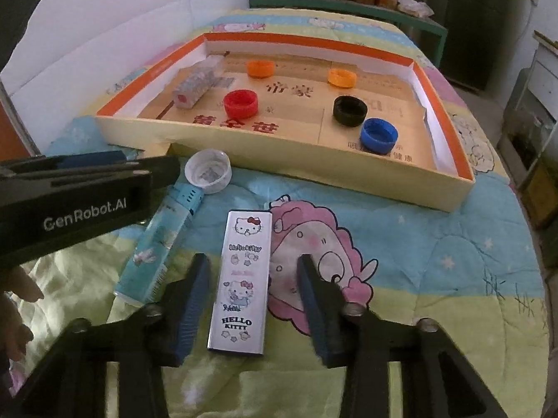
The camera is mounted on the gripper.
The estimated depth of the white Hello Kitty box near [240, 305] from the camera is 0.111 m.
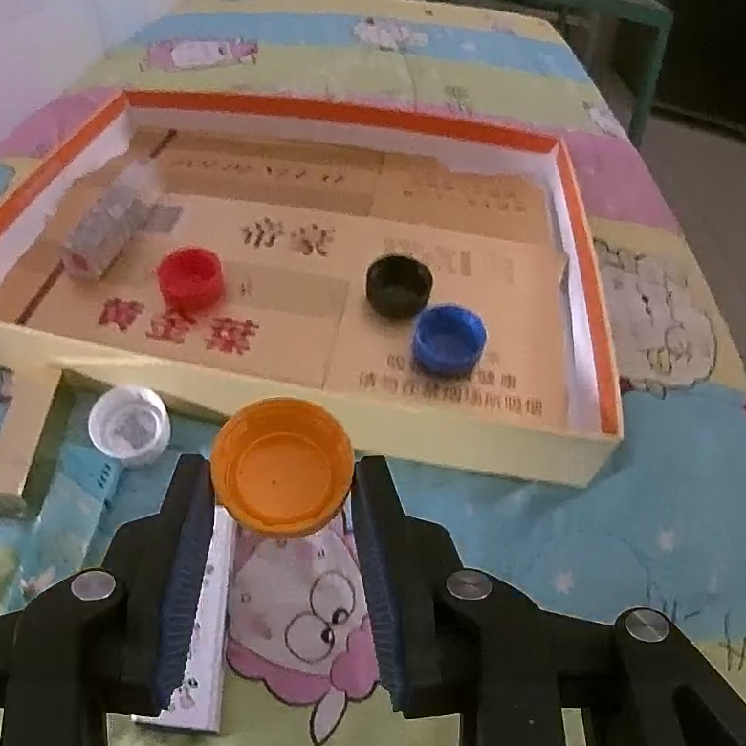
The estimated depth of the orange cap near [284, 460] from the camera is 0.124 m.
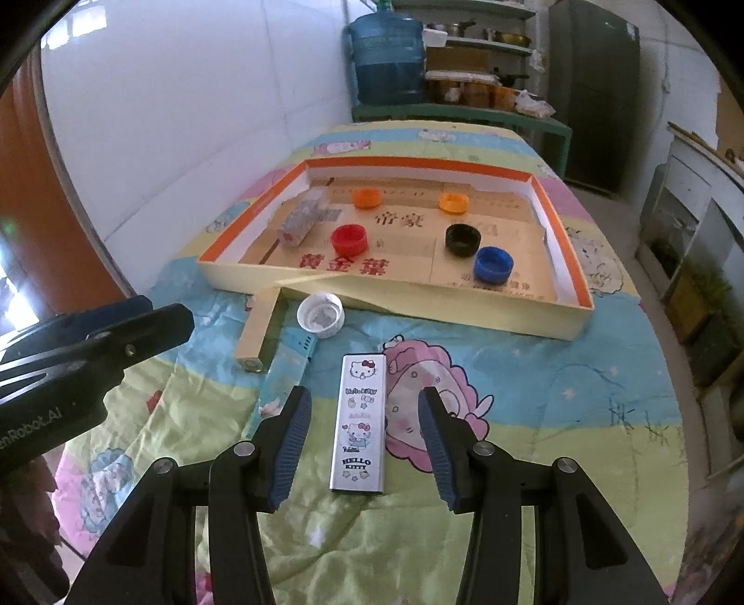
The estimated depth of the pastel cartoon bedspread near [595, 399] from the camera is 0.133 m.
